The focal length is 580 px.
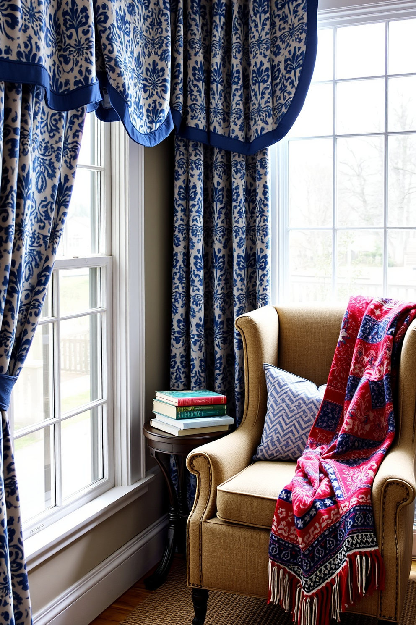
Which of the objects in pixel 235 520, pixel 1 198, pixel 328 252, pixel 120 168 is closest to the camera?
pixel 1 198

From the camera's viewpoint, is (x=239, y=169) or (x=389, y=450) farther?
(x=239, y=169)

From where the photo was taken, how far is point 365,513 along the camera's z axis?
5.77 feet

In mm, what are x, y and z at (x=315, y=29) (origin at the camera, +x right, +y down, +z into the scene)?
(471, -1238, 2555)

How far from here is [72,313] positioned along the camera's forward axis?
2.26 m

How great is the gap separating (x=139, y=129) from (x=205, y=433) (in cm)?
122

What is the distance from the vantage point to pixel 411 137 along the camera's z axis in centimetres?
268

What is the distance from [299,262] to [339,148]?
1.90ft

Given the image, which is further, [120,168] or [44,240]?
[120,168]

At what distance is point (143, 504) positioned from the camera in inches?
105

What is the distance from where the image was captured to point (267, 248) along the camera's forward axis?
271cm

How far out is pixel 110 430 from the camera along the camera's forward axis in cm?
250

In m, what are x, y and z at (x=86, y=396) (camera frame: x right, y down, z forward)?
(-0.49, 0.34, 2.37)

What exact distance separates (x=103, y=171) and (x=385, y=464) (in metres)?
1.57

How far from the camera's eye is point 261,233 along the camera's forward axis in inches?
107

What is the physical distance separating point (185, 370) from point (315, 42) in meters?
1.59

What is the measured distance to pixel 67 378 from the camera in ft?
7.36

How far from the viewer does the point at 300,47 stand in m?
2.58

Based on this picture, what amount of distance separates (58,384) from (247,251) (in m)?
1.13

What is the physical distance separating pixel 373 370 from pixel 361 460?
34 centimetres

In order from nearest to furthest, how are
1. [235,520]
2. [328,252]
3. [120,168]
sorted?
[235,520] → [120,168] → [328,252]

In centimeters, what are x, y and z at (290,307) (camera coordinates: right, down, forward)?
(38, -2, 267)
